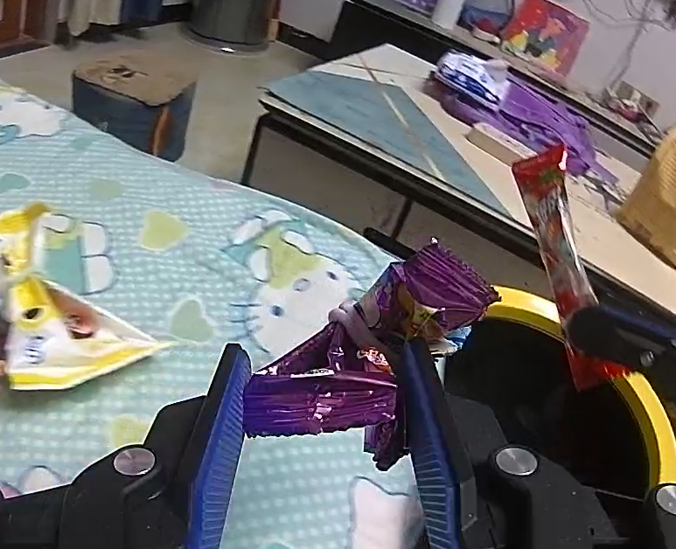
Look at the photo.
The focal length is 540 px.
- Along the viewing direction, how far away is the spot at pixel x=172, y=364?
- 24.8 centimetres.
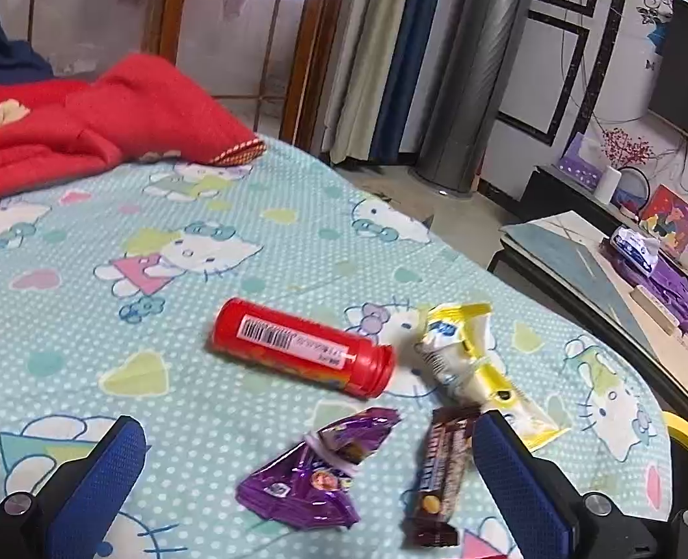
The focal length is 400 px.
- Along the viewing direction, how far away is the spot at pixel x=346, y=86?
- 191.7 centimetres.
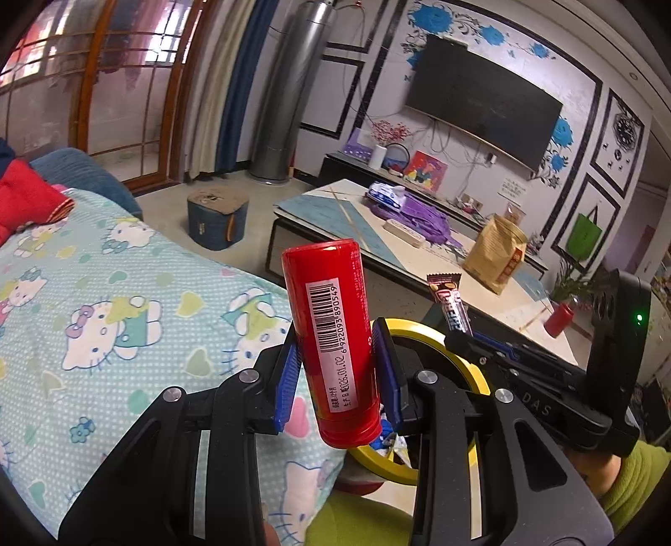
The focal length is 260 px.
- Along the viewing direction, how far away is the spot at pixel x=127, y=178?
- 139.1 centimetres.
